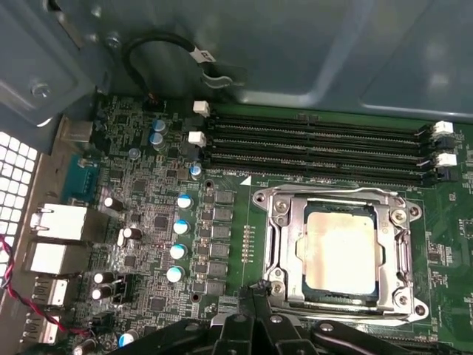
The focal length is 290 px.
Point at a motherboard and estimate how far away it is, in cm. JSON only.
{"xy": [147, 222], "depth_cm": 17.8}
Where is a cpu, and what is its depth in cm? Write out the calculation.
Position in the image: (337, 254)
Endpoints: (295, 253), (375, 253)
Size in the image = 375 - 295 = 80 px
Real size ~ 4.5 cm
Distance from the camera = focal length * real size / size in the image = 290 * 4.5 / 80 = 16.3 cm
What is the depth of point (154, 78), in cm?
17.9
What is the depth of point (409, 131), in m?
0.189
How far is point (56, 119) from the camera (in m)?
0.161
